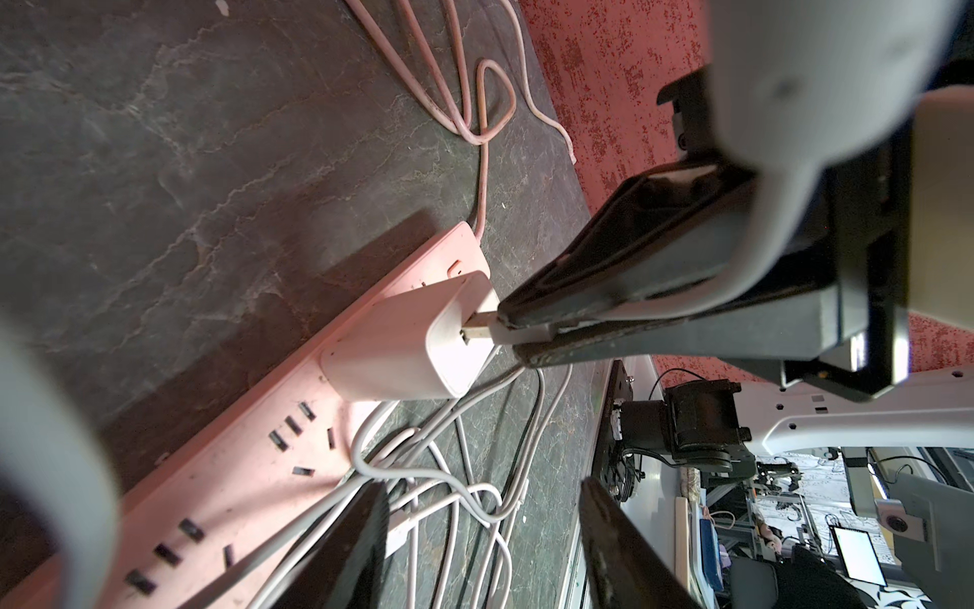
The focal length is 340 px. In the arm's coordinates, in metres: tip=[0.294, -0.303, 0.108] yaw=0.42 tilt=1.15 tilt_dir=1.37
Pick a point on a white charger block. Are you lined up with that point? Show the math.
White charger block: at (404, 353)
Where the gripper would land if lowered straight down: (343, 481)
Offset right in the image ≈ -0.017 m (as if seen from straight overhead; perspective puts the point's pixel right of the landing spot)
Offset up in the image ≈ 0.037 m
Image right, in the arm's axes = (cos(yaw), sin(yaw)) = (cos(0.42), sin(0.42)) = (0.913, 0.408)
Image up, in the arm's axes = (-sin(yaw), cos(yaw)) = (-0.408, 0.913)
Move = offset right × image right + offset up × image up = -0.017 × (0.913, 0.408) + 0.037 × (-0.408, 0.913) = (-0.031, 0.027) m
New position = tip + move = (0.294, -0.303) + (-0.031, 0.027) = (0.263, -0.276) m
Distance to move = √((-0.031)² + 0.027²) = 0.041 m
Lined up (within 0.02 m)? 0.041 ≥ 0.02, so no
